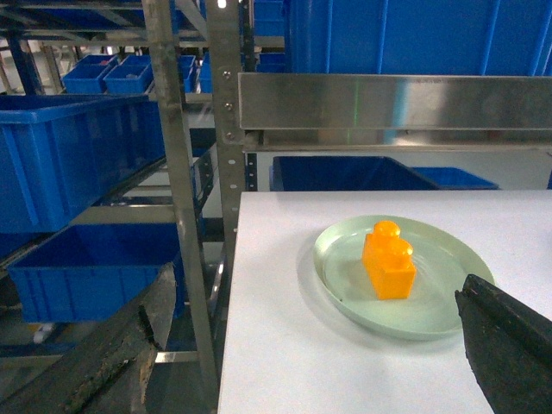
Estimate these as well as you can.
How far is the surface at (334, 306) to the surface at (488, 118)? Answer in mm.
335 mm
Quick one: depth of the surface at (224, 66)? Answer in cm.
53.2 cm
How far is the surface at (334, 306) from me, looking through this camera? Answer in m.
0.334 m
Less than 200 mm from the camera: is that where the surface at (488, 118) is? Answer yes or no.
no
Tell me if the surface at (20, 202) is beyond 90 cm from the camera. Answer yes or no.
no
